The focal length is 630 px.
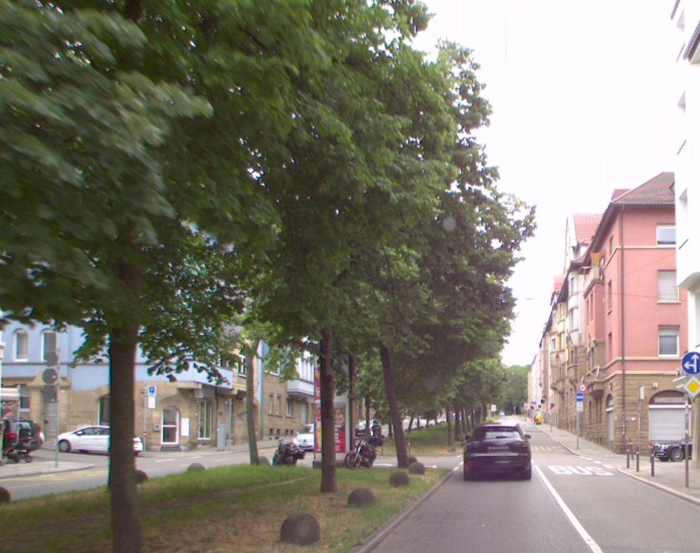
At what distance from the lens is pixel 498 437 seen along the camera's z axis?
53.4 feet

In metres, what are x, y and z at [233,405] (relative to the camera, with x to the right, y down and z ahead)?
(-7.58, 8.69, 44.58)

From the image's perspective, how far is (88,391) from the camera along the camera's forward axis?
38884 millimetres

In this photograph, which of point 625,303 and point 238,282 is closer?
point 238,282

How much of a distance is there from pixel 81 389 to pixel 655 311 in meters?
32.9

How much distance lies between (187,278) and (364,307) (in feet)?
13.7

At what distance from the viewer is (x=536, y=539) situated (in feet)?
24.8

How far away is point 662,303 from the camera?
3404 cm

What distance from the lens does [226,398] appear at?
43.7 meters

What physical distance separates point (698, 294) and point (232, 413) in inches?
1296

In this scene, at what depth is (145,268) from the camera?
6.08 meters

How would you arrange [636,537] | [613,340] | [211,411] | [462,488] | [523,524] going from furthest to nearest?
[211,411], [613,340], [462,488], [523,524], [636,537]

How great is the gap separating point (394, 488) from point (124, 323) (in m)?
9.18

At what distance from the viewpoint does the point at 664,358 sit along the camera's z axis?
33.2m

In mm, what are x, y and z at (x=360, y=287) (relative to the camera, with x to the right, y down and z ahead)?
(302, 259, 14372)

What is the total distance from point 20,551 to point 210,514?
9.13ft

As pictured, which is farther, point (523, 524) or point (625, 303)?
point (625, 303)

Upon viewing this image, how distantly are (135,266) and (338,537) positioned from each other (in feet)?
12.7

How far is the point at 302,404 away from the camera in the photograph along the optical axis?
193ft

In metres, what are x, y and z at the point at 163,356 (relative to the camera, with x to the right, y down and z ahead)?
(-4.66, 2.17, 17.78)

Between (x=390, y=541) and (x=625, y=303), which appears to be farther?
(x=625, y=303)

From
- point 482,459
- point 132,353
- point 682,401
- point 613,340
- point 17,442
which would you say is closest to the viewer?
point 132,353

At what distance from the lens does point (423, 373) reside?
22.1m
